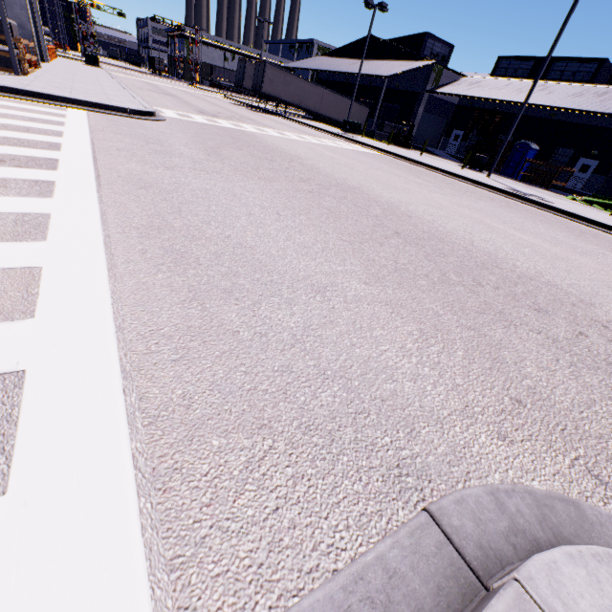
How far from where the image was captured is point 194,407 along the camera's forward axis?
6.59 feet

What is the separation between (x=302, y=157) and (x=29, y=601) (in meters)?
13.3

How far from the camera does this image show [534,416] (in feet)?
8.60

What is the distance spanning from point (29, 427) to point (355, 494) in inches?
73.4

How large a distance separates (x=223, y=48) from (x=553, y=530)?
4083 inches

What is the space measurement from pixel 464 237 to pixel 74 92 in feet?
50.6

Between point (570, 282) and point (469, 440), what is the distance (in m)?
5.62

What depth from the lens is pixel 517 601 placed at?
126 centimetres

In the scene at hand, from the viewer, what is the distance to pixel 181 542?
1.42 meters

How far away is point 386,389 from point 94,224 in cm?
397

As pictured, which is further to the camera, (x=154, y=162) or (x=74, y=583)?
(x=154, y=162)

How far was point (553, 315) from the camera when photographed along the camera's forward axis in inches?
177

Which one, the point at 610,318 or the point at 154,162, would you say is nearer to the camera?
the point at 610,318

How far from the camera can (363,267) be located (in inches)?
177

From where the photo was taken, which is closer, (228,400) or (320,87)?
(228,400)

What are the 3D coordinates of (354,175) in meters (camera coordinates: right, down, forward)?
(1.78, -4.81, 11.27)

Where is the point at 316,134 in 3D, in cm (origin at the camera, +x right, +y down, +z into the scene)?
(87, -1360, 2425)

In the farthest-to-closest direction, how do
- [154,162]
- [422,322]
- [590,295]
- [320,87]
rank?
[320,87] > [154,162] > [590,295] > [422,322]

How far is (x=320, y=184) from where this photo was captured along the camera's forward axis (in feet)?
28.7

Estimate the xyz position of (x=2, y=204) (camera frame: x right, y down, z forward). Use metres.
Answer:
(-3.75, -1.26, 3.78)

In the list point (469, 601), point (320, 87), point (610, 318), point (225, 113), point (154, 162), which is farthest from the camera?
point (320, 87)

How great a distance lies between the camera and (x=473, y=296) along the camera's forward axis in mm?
4438

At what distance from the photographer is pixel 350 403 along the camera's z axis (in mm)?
2320
